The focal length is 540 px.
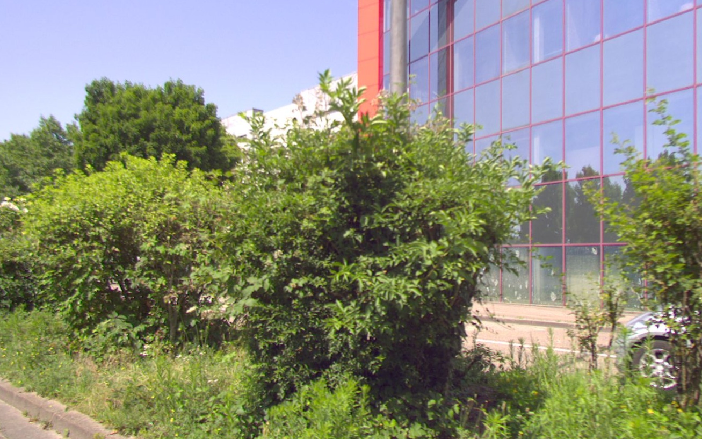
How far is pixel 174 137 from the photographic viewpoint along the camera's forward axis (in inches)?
1215

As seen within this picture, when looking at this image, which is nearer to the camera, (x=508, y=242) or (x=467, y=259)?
(x=467, y=259)

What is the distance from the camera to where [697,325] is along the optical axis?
3.15 metres

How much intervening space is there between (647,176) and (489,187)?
3.68ft

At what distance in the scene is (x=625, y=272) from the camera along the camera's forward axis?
3.47 meters

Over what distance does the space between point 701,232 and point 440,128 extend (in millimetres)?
1715

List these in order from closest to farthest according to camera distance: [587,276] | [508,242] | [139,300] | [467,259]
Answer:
1. [467,259]
2. [508,242]
3. [587,276]
4. [139,300]

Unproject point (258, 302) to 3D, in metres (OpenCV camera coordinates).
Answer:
(-1.16, 1.01, 6.76)

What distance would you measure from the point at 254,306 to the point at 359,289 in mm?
3638

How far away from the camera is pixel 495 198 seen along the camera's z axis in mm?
3099

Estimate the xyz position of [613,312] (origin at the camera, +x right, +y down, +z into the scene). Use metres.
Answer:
(1.75, 0.60, 3.45)

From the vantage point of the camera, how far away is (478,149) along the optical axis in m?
3.10

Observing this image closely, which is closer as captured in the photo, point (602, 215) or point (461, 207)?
point (461, 207)

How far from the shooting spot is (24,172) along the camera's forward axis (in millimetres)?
48007

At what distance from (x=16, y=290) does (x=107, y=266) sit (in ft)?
15.9

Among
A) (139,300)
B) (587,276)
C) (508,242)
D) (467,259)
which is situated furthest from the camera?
(139,300)

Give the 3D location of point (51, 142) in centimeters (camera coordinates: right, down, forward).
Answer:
(-2589, -644, 4860)

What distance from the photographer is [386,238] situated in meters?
3.38

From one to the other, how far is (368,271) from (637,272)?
1863mm

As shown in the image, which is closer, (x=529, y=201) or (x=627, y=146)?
(x=529, y=201)

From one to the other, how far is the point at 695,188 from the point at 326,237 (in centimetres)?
236

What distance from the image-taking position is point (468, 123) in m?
3.04

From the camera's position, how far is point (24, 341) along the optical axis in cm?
781
